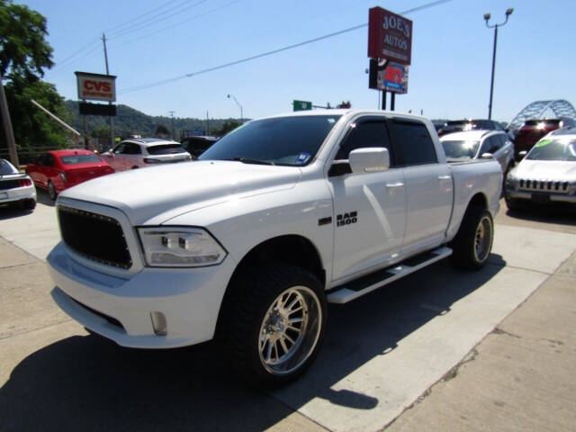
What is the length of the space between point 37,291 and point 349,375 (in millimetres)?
3618

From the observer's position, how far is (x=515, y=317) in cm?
371

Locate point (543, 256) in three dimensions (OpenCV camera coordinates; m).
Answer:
(3.60, 0.58, 5.62)

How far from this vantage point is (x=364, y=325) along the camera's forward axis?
3611 mm

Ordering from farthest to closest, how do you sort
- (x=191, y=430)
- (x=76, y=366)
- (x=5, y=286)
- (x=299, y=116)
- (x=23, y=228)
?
1. (x=23, y=228)
2. (x=5, y=286)
3. (x=299, y=116)
4. (x=76, y=366)
5. (x=191, y=430)

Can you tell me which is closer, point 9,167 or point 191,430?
point 191,430

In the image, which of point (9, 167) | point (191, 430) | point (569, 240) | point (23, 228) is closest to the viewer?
point (191, 430)

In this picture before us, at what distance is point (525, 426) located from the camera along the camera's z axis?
2285 millimetres

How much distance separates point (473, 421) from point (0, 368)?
327 centimetres

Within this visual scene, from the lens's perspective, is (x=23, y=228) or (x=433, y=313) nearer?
(x=433, y=313)

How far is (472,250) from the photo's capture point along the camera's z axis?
15.7 ft

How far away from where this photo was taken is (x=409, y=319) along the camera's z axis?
12.1ft

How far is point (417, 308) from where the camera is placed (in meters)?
3.96

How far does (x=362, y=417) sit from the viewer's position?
2.37 metres

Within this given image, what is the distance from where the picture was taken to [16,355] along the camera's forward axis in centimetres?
314

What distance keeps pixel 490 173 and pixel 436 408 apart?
3564 millimetres

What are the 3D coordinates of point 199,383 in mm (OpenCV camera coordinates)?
(-609, 1154, 2734)

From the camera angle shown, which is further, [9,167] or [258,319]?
[9,167]

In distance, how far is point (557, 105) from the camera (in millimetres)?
71250

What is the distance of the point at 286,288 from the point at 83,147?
27194mm

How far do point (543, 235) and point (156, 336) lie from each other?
22.7 ft

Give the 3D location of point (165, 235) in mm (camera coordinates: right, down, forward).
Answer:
(-674, 106, 2182)

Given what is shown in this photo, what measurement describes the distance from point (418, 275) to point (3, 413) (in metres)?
4.24
